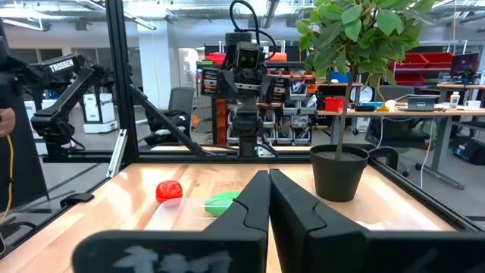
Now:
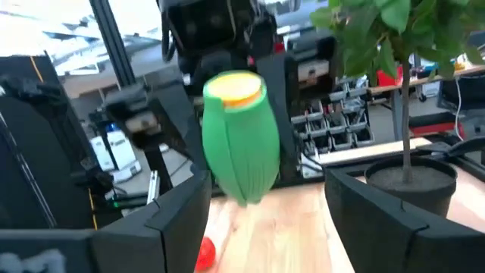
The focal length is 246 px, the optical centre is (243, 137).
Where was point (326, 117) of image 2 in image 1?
[277, 128]
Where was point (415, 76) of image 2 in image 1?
[353, 109]
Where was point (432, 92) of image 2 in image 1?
[363, 128]
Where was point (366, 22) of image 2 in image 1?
[334, 33]
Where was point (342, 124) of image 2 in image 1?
[288, 137]
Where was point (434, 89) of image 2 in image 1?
[365, 126]
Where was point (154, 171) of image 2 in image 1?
[124, 130]
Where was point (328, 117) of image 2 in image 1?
[278, 128]
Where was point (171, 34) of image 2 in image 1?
moved
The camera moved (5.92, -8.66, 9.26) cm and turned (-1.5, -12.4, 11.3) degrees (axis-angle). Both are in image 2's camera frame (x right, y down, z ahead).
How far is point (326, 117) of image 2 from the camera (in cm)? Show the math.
Match in image 1: (277, 128)
Lens distortion: small
Without the rotation = (277, 128) rotated by (1.5, 12.4, -11.3) degrees = (330, 109)
Disparity in y = 109 - 117 = -8 px, too small to triangulate
Depth ≈ 210.8 cm
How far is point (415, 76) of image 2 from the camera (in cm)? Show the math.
Match in image 1: (353, 109)
Lens distortion: small
Without the rotation = (353, 109) rotated by (1.5, 12.4, -11.3) degrees = (415, 69)
Disparity in y = 69 - 76 = -7 px, too small to triangulate
Depth ≈ 203.8 cm
